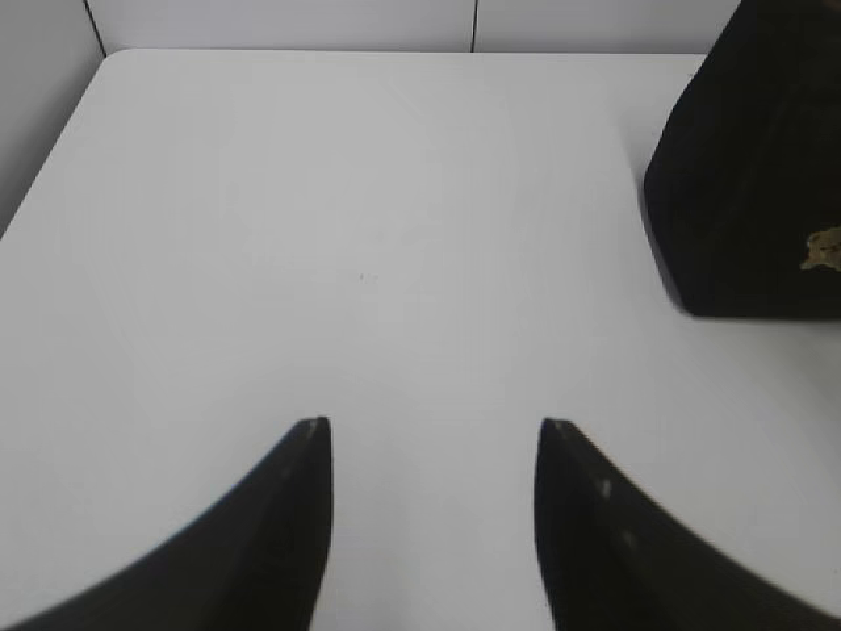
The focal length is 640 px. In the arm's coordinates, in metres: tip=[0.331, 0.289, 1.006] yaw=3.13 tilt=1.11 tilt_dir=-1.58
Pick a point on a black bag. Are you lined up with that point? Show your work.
Black bag: pixel (748, 170)
Spot straight below the gripper: below the picture
Gap right in the picture: about 0.183 m
Gap up in the picture: about 0.248 m
Picture right, in the arm's axes = (cos(yaw), sin(yaw)) = (cos(3.13), sin(3.13)) = (-1.000, 0.012)
Picture up, in the arm's axes = (-sin(yaw), cos(yaw)) = (-0.012, -1.000)
Move = gap right * picture right + gap up * picture up = 0.183 * (-1.000, 0.012) + 0.248 * (-0.012, -1.000) = (-0.186, -0.246) m
New position = tip + move = (0.331, 0.289) + (-0.186, -0.246) = (0.145, 0.043) m
Length of the move = sqrt((-0.186)^2 + (-0.246)^2) = 0.308 m
Lined up (within 0.02 m)? 0.308 >= 0.02, so no
